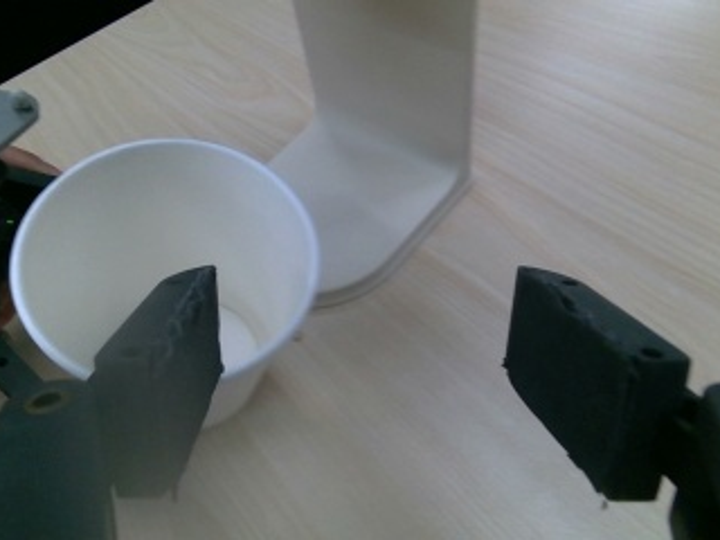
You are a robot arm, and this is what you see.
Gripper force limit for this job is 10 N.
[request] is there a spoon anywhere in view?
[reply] No, there's no spoon in view.
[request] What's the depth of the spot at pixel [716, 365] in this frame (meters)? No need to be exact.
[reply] about 0.20m
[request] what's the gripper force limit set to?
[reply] The gripper force limit is 10 N.
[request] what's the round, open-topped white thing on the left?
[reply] It's a cup.
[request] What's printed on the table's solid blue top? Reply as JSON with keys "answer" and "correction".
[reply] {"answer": null, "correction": "The tabletop isn't blue, it's pale wood grain, and no print is visible on it."}
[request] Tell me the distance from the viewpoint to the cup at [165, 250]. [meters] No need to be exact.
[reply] about 0.17m
